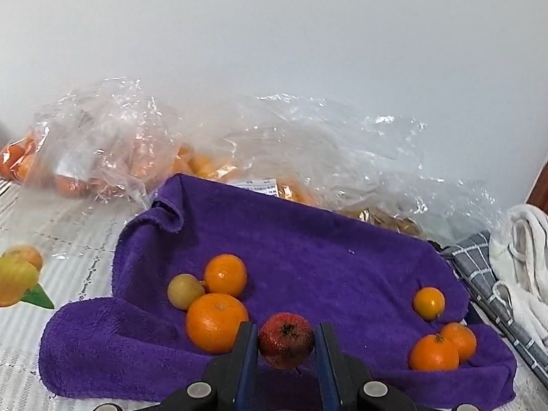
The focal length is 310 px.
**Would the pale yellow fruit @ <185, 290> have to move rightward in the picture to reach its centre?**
yes

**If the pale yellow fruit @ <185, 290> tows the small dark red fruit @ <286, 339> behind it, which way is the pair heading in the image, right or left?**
left

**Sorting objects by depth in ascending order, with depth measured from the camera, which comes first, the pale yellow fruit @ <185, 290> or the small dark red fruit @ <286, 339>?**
the small dark red fruit

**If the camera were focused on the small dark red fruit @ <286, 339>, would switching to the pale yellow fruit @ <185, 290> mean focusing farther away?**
yes

